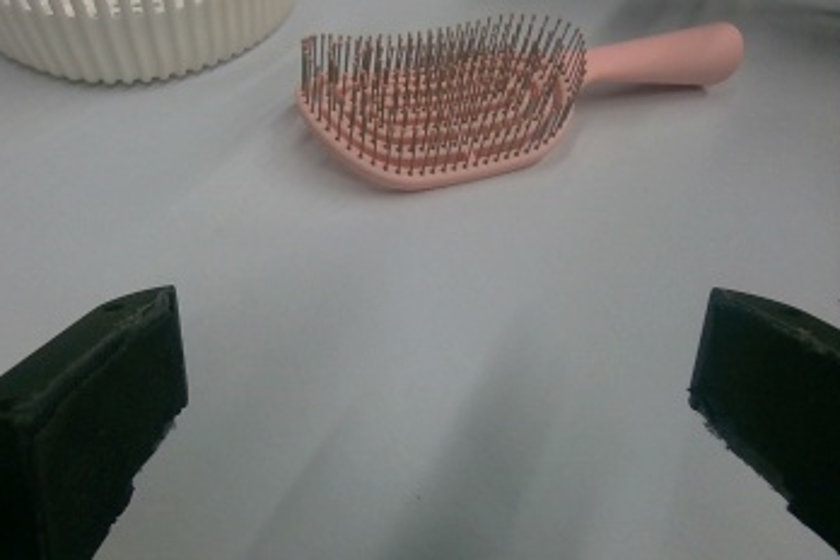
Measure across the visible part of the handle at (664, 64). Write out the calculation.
Real size ≈ 2.1 cm
Endpoints: (659, 37), (668, 82)
Size in pixels = √((668 − 659)² + (82 − 37)²) = 46 px
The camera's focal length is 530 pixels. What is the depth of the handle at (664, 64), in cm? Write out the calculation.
Depth = focal length × real size / size in pixels = 530 × 2.1 / 46 = 24.2 cm
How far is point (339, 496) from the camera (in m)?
0.134
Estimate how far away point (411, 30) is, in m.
0.281
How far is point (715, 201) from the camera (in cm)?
22.2
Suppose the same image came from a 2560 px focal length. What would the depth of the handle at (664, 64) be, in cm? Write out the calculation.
Depth = focal length × real size / size in pixels = 2560 × 2.1 / 46 = 116.9 cm
